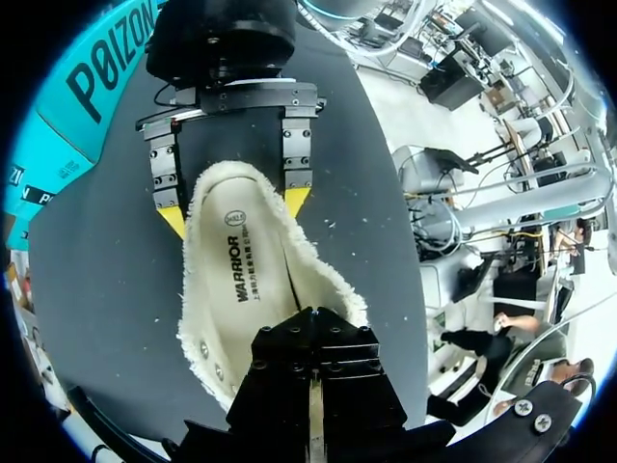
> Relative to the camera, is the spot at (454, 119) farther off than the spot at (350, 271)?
Yes
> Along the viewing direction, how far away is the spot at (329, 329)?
Roughly 86 millimetres.
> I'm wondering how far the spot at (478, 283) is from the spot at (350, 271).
Estimated: 800 millimetres.
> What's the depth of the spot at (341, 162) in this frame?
I'd say 214 millimetres.
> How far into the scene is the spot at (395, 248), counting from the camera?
The spot at (395, 248) sits about 222 millimetres away.
